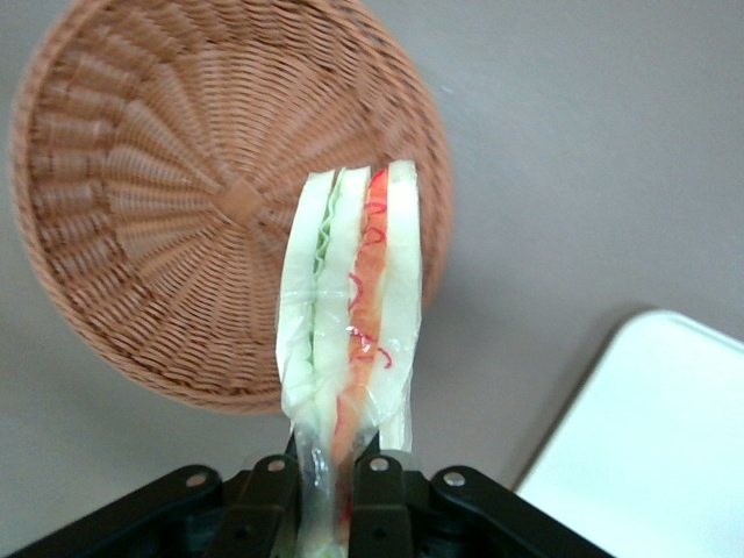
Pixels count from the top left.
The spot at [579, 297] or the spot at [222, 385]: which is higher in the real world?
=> the spot at [222, 385]
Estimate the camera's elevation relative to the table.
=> 33.8 cm
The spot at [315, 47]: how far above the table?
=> 2.6 cm
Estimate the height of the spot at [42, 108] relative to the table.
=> 5.0 cm
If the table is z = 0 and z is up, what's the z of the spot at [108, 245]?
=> 1.7 cm
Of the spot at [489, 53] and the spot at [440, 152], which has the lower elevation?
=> the spot at [489, 53]
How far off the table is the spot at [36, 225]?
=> 5.2 cm
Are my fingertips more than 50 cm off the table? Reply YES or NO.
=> NO
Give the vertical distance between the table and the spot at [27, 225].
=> 5.2 cm
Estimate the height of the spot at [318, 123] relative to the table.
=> 1.6 cm
